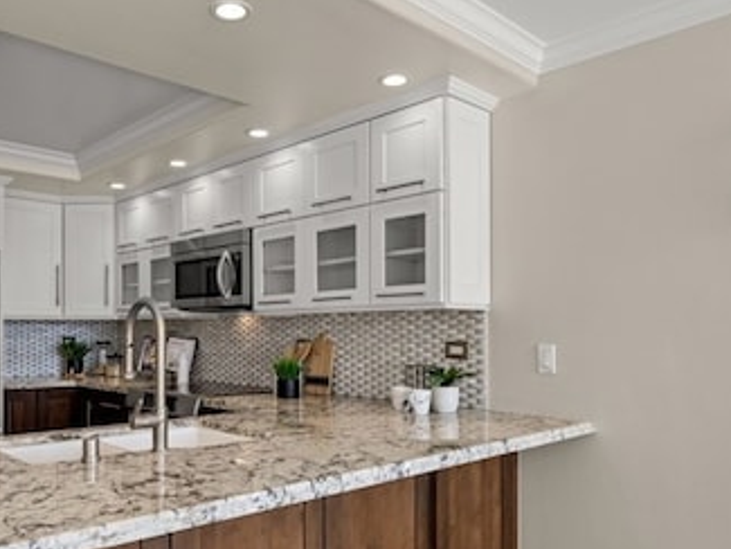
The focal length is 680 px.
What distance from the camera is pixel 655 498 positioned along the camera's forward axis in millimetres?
2695

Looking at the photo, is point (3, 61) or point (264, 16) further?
point (3, 61)

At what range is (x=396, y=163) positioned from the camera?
3169 mm

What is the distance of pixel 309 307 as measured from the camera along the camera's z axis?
3.52m

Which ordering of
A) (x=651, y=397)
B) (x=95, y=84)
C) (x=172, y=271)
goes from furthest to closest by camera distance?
1. (x=172, y=271)
2. (x=95, y=84)
3. (x=651, y=397)

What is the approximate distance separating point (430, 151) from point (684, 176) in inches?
37.9

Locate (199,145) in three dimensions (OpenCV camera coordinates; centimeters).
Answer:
(-94, -72, 381)

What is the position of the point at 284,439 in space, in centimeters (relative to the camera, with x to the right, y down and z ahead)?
(-28, 56, 228)

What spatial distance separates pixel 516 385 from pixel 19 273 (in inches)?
142

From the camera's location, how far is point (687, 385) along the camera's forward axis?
8.68 ft

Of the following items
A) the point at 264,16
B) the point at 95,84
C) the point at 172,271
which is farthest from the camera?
the point at 172,271

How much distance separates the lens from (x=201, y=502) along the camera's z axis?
4.71 ft

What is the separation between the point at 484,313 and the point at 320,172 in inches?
42.3

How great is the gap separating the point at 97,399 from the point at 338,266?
7.53ft

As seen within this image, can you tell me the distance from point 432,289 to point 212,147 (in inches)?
65.0

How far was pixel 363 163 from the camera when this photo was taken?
3.31 meters

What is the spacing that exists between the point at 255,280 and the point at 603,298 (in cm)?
184

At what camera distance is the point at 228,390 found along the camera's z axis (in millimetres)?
4431

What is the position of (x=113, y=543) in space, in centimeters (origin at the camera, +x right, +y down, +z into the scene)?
(-50, 54, 127)

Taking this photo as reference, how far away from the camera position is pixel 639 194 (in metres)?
2.81

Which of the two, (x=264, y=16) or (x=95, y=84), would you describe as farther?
(x=95, y=84)

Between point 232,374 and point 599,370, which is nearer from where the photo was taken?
point 599,370

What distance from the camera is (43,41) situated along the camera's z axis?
2384 mm
